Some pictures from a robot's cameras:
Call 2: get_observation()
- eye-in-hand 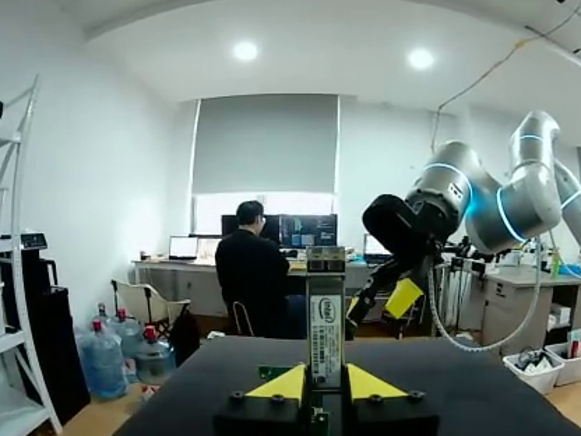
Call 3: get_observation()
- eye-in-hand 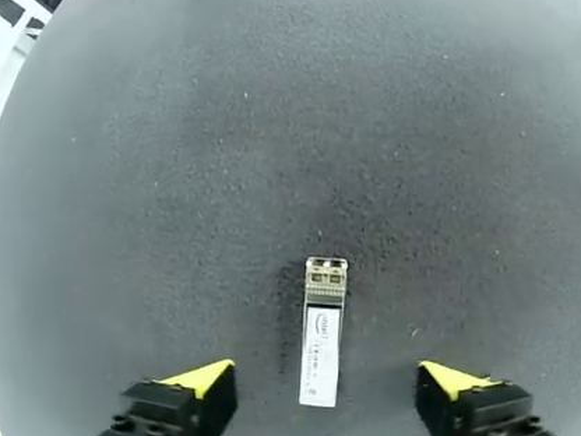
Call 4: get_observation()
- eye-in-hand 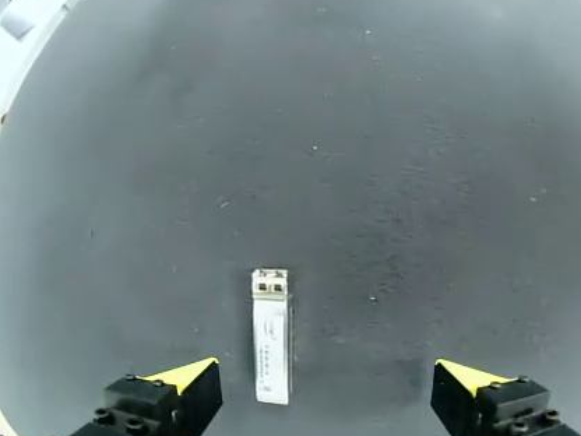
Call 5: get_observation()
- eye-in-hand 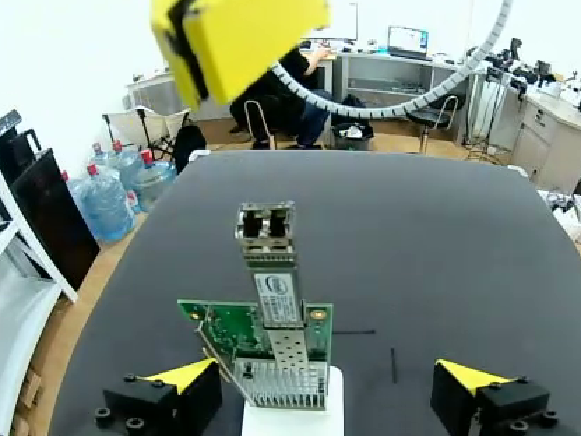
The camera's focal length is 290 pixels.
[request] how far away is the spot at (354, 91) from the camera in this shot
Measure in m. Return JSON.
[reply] {"answer_m": 2.34}
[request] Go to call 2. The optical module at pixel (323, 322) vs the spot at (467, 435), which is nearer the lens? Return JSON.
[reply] {"answer": "optical module at pixel (323, 322)"}
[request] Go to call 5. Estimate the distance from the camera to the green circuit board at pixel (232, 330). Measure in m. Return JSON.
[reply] {"answer_m": 0.12}
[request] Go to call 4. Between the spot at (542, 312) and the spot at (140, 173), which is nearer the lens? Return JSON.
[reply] {"answer": "spot at (542, 312)"}
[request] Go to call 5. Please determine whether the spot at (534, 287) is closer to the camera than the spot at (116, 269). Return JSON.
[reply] {"answer": true}
